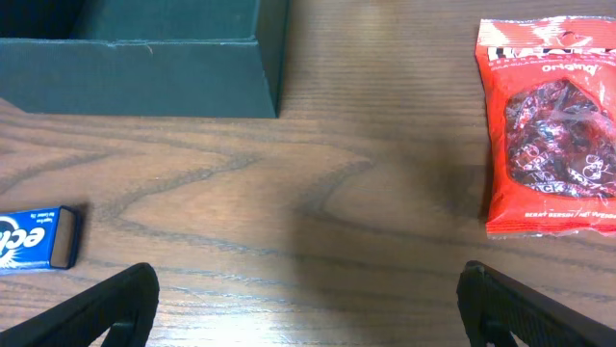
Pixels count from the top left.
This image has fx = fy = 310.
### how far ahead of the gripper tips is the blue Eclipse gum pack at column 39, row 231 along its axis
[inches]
3.2 inches

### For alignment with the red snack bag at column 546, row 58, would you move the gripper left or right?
Right

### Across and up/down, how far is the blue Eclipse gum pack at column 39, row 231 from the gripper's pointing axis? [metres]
Left 0.161 metres, then down 0.040 metres

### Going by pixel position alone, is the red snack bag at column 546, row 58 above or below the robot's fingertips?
Above

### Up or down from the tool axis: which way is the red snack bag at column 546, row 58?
Up

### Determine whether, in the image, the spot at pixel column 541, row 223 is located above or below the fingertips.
Above

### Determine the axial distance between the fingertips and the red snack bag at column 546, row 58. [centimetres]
15.8 centimetres

